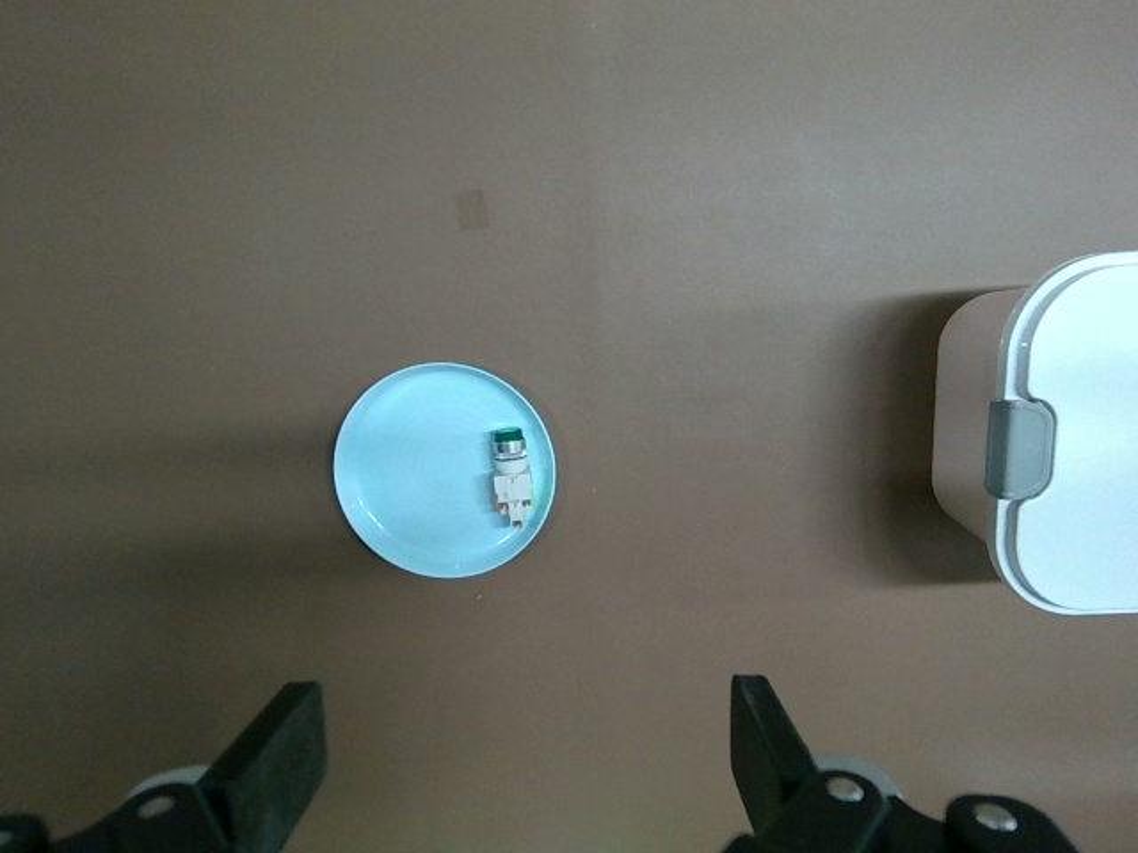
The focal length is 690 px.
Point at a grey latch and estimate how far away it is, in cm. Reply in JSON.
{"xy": [1017, 445], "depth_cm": 43.5}
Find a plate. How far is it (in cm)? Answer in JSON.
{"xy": [404, 473], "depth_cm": 58.4}
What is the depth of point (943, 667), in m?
0.63
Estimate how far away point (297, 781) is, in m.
0.14
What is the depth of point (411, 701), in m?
0.63
